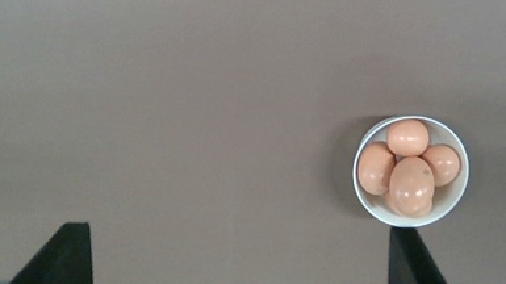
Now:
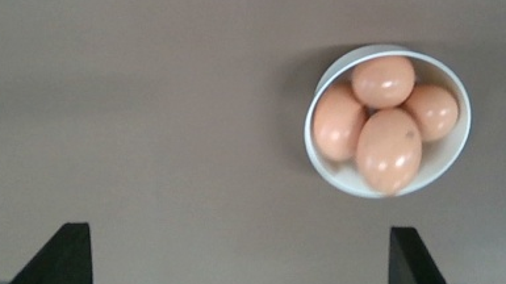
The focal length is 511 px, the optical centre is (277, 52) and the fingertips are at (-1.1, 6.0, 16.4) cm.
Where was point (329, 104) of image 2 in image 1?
[369, 154]
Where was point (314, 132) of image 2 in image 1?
[358, 173]
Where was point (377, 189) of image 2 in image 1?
[402, 213]
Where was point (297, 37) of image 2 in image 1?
[348, 108]
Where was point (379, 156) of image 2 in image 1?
[404, 188]
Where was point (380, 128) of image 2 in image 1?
[405, 167]
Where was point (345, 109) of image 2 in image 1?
[380, 157]
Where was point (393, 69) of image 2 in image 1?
[415, 128]
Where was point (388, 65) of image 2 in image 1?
[411, 125]
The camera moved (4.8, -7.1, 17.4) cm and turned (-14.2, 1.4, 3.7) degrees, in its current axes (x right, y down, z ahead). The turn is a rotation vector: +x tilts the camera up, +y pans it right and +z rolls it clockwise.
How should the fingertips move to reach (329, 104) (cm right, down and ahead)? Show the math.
Match in image 1: (369, 154)
Lens distortion: small
With the camera's turn undone = (369, 154) rotated by (14.2, -1.4, -3.7) degrees = (357, 20)
Parallax in y = 20 - 104 = -84 px
Pixels from centre = 20 - 52 = -32 px
Depth = (focal length · move down - pixels from centre · move ahead) / parallax = (511 · (-7.1) - (-32) · 17.4) / (-84) = (-3628.1 - (-556.8)) / (-84) = -3071.3 / (-84) = 36.6 cm
Right of the camera = (x - centre x) · depth / focal length = (329 - 277) · 36.6 / 511 = 3.7 cm
Down from the camera = (y - centre y) · depth / focal length = (104 - 52) · 36.6 / 511 = 3.7 cm
From the fingertips = (right, down, depth) - fingertips = (3.7, 3.7, 36.6) - (-1.1, 6.0, 16.4) = (4.8, -2.3, 20.2) cm
Between the fingers? no
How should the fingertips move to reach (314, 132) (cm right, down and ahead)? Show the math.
Match in image 1: (358, 173)
Lens distortion: small
With the camera's turn undone = (358, 173) rotated by (14.2, -1.4, -3.7) degrees = (347, 39)
Parallax in y = 39 - 132 = -93 px
Pixels from centre = 39 - 52 = -13 px
Depth = (focal length · move down - pixels from centre · move ahead) / parallax = (511 · (-7.1) - (-13) · 17.4) / (-93) = (-3628.1 - (-226.2)) / (-93) = -3401.9 / (-93) = 36.6 cm
Right of the camera = (x - centre x) · depth / focal length = (314 - 277) · 36.6 / 511 = 2.7 cm
Down from the camera = (y - centre y) · depth / focal length = (132 - 52) · 36.6 / 511 = 5.7 cm
From the fingertips = (right, down, depth) - fingertips = (2.7, 5.7, 36.6) - (-1.1, 6.0, 16.4) = (3.8, -0.3, 20.2) cm
Between the fingers? no
